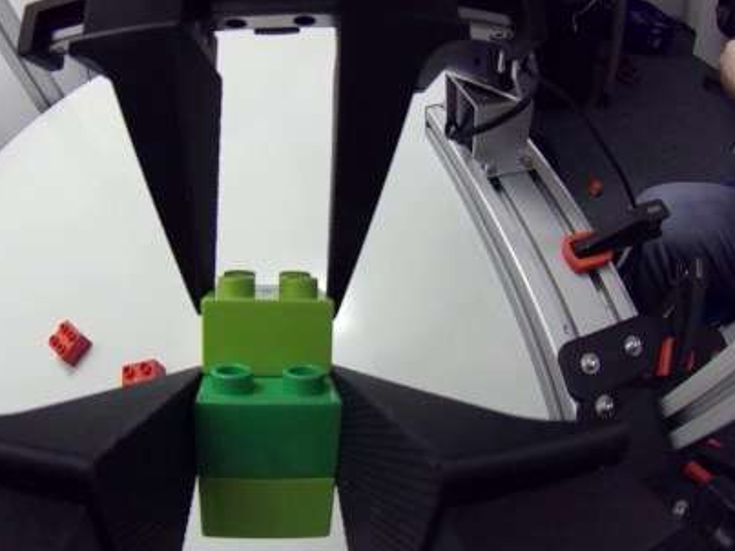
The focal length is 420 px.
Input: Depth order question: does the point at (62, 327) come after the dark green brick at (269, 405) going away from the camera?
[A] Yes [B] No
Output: A
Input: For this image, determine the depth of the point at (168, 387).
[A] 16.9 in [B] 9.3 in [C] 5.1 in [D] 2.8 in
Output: D
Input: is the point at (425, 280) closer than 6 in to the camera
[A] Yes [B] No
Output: B
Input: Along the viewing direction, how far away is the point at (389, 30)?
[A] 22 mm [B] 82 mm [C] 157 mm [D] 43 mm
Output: B
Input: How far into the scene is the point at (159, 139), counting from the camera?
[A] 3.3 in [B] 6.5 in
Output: A
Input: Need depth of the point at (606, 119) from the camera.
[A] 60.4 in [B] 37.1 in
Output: A
